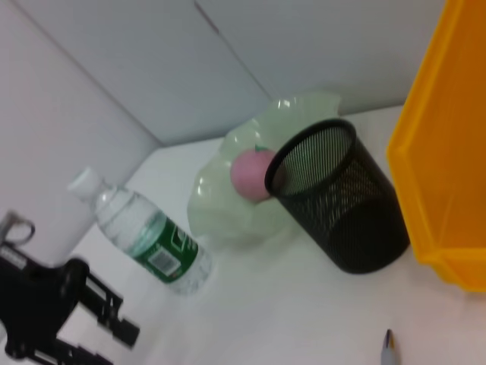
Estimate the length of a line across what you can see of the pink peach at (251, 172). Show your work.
Physical size ≈ 6.0 cm
Edge pixels: (248, 200), (254, 149)
Size in pixels = √((254 - 248)² + (200 - 149)²) = 51 px
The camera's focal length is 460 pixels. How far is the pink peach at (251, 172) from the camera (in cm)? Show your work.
Distance from the camera = focal length × physical size / size in pixels = 460 × 6.0 / 51 = 54.1 cm
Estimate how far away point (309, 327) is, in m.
0.382
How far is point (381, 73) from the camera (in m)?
0.500
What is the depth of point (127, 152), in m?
0.963
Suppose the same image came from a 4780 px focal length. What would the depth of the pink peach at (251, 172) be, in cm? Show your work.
Distance from the camera = focal length × physical size / size in pixels = 4780 × 6.0 / 51 = 562.4 cm
